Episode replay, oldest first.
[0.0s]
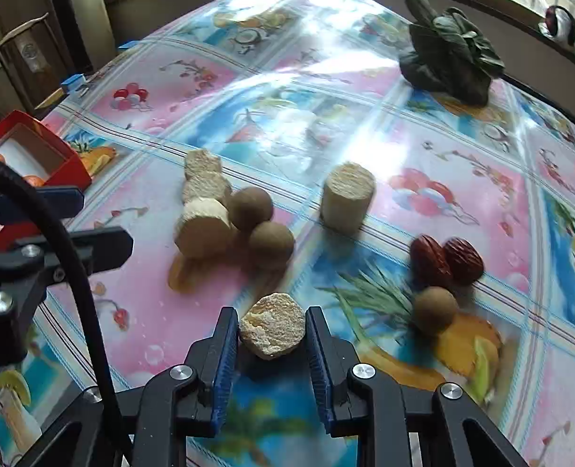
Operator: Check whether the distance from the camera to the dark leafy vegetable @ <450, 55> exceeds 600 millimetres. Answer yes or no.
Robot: No
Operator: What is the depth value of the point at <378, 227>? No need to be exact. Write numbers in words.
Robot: One hundred fifty-nine millimetres
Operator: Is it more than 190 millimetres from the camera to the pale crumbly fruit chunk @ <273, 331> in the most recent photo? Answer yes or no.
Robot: No
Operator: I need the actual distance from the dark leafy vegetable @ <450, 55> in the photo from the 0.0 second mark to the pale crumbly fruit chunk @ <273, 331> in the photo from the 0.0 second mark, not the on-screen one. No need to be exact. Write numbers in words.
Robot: Three hundred thirty-three millimetres
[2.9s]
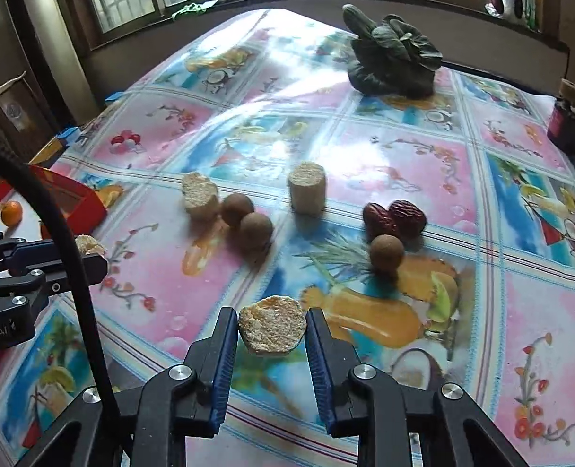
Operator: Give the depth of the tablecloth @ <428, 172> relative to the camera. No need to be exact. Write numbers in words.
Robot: Two hundred twenty-six millimetres
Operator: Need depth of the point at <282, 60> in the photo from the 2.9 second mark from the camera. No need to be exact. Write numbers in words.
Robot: Three hundred ninety-three millimetres
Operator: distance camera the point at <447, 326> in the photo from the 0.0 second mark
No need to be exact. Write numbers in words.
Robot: One hundred ten millimetres
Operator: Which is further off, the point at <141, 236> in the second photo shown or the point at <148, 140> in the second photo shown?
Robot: The point at <148, 140> in the second photo shown
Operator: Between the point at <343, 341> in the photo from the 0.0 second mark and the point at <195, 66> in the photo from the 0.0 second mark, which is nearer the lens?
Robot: The point at <343, 341> in the photo from the 0.0 second mark
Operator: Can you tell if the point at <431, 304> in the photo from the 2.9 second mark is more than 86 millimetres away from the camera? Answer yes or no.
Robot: Yes
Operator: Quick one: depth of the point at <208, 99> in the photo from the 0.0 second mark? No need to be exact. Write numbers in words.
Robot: Two hundred fifty-six millimetres
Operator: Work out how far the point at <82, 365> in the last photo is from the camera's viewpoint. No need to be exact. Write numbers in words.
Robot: One hundred forty-two millimetres
